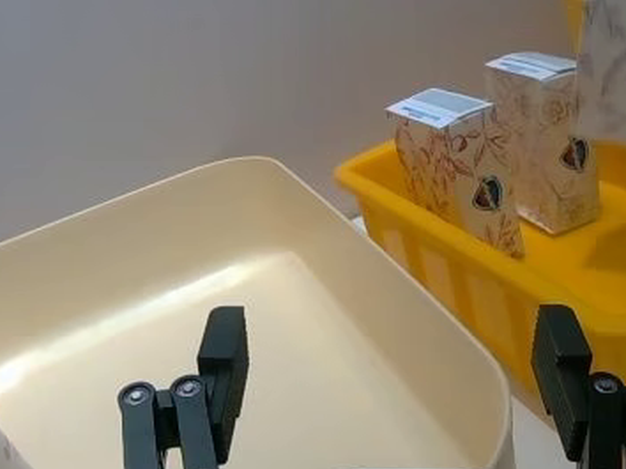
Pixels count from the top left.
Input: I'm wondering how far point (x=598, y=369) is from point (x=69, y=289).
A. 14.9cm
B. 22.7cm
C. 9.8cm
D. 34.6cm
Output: D.
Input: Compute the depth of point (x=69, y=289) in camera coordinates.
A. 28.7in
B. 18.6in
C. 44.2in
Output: B.
